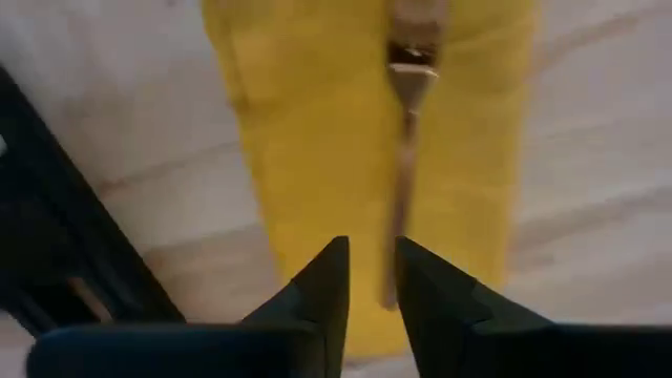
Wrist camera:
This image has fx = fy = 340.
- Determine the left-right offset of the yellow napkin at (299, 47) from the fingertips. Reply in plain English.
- 1 in to the left.
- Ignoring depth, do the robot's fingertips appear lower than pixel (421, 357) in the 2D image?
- No.
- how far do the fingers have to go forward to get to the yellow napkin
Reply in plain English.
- Approximately 2 in.
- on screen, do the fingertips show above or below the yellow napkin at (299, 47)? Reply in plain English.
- The fingertips appear below the yellow napkin at (299, 47) in the shot.
